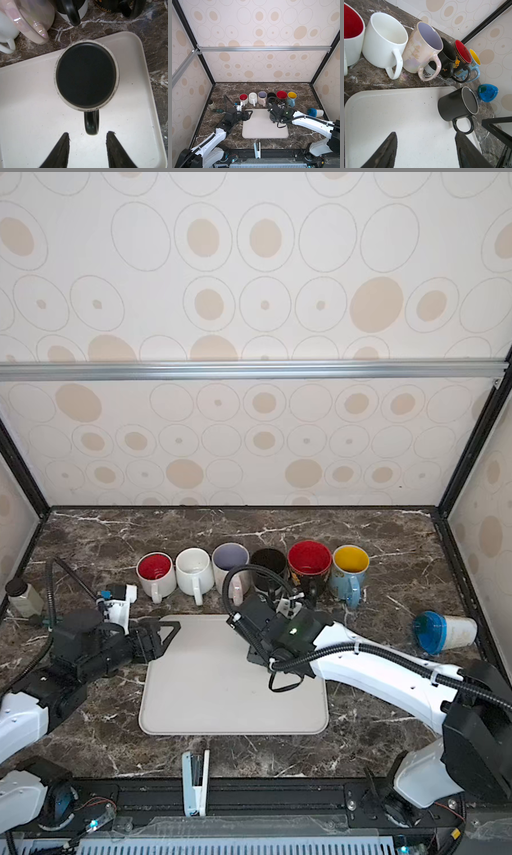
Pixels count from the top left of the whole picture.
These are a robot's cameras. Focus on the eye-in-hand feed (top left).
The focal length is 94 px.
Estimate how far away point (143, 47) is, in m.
0.191
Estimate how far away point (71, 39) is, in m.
0.219
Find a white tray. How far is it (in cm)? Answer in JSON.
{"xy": [26, 102], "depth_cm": 23.3}
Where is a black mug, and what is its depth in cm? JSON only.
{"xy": [86, 74], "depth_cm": 11.1}
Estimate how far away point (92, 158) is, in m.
0.203
